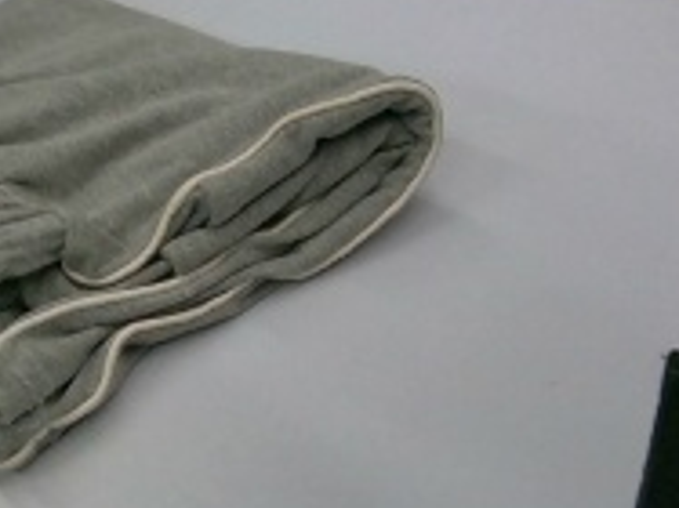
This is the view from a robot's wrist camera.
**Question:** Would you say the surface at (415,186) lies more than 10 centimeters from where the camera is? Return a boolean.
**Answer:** True

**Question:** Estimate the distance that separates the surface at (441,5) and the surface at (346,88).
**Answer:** Roughly 13.3 centimeters

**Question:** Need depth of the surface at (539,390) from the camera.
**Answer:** Roughly 23.1 centimeters

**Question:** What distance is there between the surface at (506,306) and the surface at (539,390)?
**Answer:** Roughly 3.1 centimeters

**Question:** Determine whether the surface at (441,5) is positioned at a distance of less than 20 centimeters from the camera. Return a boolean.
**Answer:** False

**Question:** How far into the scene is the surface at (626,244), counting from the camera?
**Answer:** Roughly 27.1 centimeters

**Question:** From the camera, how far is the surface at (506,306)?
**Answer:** Roughly 25.3 centimeters

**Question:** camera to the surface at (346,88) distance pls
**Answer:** Roughly 27.2 centimeters

